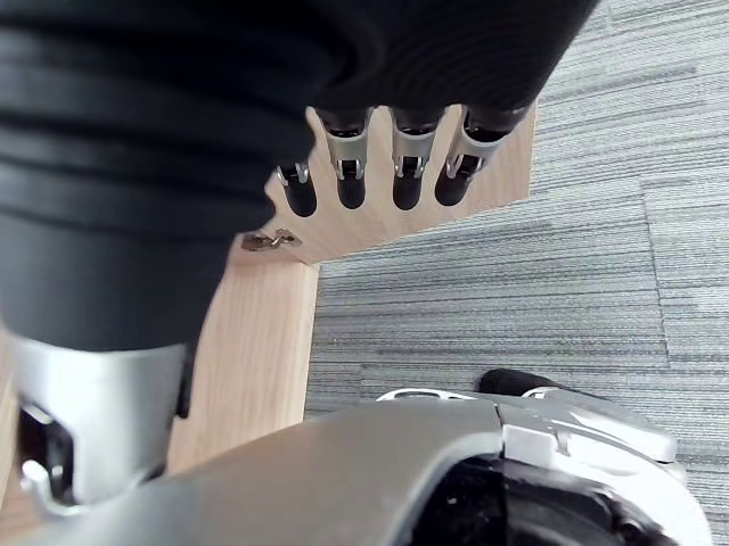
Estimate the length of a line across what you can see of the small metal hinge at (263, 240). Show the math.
True size: about 9.2 cm
Opposite edges: (241, 244), (294, 236)
Size in pixels = sqrt((294 - 241)^2 + (244 - 236)^2) = 54 px
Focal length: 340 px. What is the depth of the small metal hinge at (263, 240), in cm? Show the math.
Distance = focal length * true size / size in pixels = 340 * 9.2 / 54 = 57.9 cm
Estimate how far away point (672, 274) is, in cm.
50.0
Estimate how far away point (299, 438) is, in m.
0.060
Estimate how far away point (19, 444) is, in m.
0.066
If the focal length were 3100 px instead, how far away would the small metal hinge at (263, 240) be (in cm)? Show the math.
Distance = focal length * true size / size in pixels = 3100 * 9.2 / 54 = 528.1 cm
